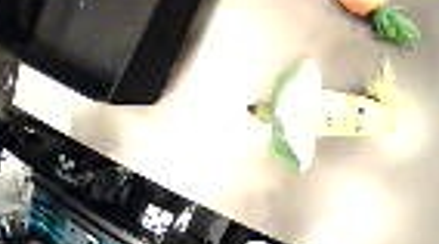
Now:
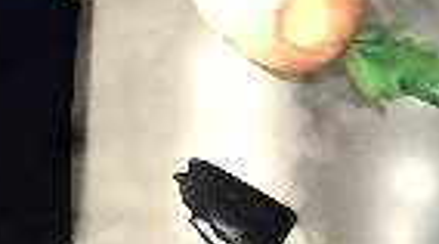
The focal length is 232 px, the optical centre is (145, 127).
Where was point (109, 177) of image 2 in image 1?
[222, 47]
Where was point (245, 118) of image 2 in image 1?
[320, 31]
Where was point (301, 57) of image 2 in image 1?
[359, 6]
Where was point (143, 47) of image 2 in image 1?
out of view
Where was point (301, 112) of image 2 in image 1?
[346, 37]
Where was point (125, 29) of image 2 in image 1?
out of view
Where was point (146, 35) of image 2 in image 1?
out of view
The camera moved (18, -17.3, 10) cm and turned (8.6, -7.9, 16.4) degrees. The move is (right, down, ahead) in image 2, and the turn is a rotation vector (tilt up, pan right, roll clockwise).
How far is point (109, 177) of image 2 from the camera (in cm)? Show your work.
In image 1: (222, 47)
Lens distortion: too large to triangulate
Depth: about 25.8 cm
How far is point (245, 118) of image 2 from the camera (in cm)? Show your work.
In image 1: (320, 31)
Lens distortion: too large to triangulate
Depth: about 17.3 cm
